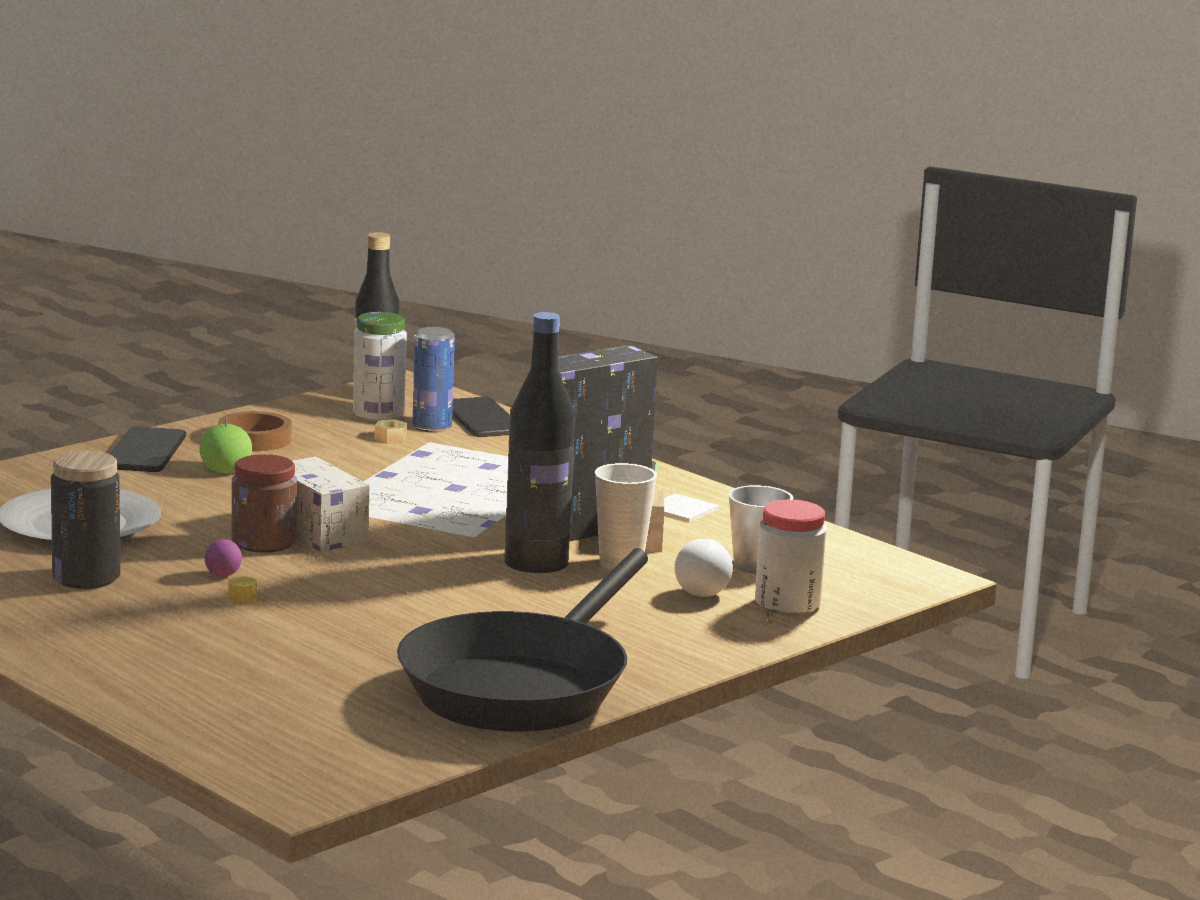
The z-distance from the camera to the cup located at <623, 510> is 3.24 m.
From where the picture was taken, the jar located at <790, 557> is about 3.14 m away.
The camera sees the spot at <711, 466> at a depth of 6.33 m.
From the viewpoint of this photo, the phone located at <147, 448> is 3.60 m away.
